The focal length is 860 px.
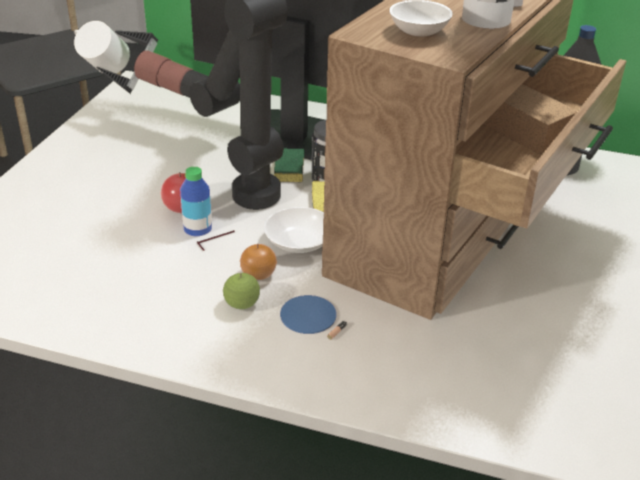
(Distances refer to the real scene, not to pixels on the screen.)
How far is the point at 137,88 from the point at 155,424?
3.065 ft

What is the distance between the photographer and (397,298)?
1.45 m

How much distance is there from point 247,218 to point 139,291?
0.28 m

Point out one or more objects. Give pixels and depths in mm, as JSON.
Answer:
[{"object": "mug", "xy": [101, 46], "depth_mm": 1832}, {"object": "sponge", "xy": [290, 166], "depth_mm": 1771}]

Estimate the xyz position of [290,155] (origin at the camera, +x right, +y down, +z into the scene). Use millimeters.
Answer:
(-62, -178, 1806)

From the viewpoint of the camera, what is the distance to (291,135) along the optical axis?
74.64 inches

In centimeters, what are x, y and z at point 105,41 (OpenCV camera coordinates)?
(-45.9, -42.5, 183.2)

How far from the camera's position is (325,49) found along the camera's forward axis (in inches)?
69.86

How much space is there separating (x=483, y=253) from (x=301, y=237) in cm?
33.8

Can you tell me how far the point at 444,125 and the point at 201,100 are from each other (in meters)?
0.70

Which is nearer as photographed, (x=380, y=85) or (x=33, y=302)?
(x=380, y=85)

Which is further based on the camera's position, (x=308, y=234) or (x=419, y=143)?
(x=308, y=234)

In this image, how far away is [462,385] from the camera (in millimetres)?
1316

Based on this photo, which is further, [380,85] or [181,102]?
[181,102]

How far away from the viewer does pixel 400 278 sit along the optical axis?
142.4 cm

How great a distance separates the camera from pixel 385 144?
1.30 m

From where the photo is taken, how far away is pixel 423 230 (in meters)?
1.35

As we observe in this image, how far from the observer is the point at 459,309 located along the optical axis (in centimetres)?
146.0
